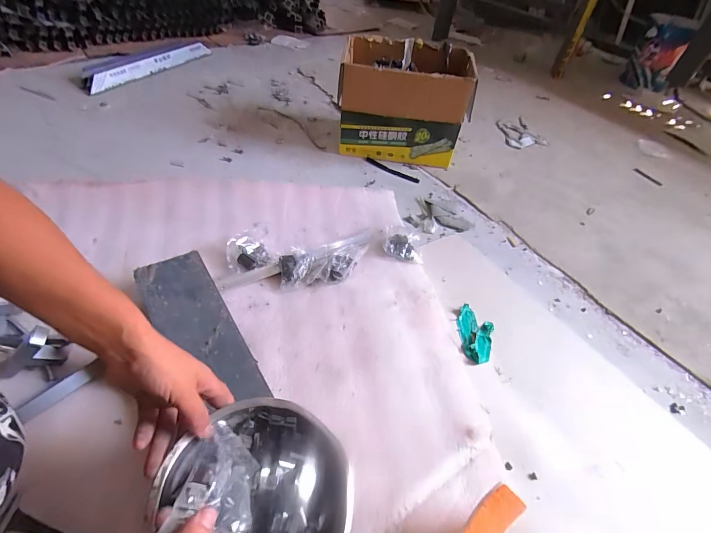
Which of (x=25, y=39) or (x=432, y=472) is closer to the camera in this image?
(x=432, y=472)

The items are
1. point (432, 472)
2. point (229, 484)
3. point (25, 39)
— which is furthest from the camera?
point (25, 39)

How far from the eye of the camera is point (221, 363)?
1.592 feet

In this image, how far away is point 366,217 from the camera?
82.1 centimetres

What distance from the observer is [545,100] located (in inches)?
53.54

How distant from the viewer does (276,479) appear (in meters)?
0.358

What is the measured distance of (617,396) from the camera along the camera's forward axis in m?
0.580

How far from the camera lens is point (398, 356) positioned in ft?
1.829

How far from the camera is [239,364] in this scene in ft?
1.597

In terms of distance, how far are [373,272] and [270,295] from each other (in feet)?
0.642

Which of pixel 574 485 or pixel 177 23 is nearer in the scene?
pixel 574 485

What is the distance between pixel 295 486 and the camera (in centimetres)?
35.8

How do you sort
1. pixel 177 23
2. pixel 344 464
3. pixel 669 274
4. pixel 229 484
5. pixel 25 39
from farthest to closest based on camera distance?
pixel 177 23
pixel 25 39
pixel 669 274
pixel 344 464
pixel 229 484

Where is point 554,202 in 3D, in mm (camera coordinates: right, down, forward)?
(529, -171, 952)

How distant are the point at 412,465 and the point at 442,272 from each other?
374mm

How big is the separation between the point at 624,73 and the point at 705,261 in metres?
1.357

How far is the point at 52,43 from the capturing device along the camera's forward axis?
1.282m

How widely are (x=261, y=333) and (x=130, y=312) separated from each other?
0.852ft

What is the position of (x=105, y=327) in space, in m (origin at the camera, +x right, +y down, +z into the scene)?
(-0.225, 0.054, 0.323)

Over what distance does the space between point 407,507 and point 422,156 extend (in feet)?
2.695

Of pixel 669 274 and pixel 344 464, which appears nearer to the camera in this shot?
pixel 344 464

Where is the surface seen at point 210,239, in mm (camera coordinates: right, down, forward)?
(-293, -55, 721)

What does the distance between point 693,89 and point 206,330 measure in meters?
2.282
